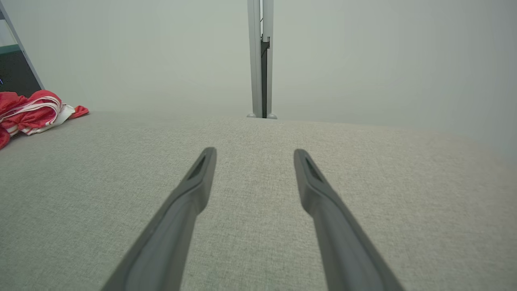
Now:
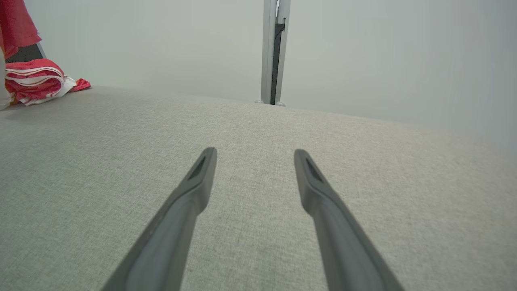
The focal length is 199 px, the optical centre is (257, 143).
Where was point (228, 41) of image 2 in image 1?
[217, 60]
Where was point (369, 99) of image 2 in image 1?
[355, 105]
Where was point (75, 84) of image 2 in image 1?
[74, 111]
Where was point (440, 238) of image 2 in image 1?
[416, 230]
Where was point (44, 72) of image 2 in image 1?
[42, 101]
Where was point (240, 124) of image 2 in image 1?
[231, 139]
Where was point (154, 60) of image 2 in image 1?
[149, 83]
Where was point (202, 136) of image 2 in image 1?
[196, 153]
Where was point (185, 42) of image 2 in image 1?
[177, 64]
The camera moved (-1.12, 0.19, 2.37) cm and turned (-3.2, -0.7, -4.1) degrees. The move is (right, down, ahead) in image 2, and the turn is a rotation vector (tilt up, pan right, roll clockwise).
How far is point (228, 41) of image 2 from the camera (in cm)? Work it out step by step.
Same point in image 1: (217, 60)
Lens distortion: small
With the camera's turn undone = (217, 60) rotated by (3.2, 0.7, 4.1) degrees = (225, 44)
Parallax in x = 225 - 228 = -3 px, too small to triangulate
Depth ~ 64.0 cm
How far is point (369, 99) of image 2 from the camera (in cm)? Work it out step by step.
Same point in image 1: (355, 105)
Lens distortion: small
With the camera's turn undone = (355, 105) rotated by (3.2, 0.7, 4.1) degrees = (362, 100)
Parallax in x = 362 - 369 = -7 px, too small to triangulate
Depth ~ 64.0 cm
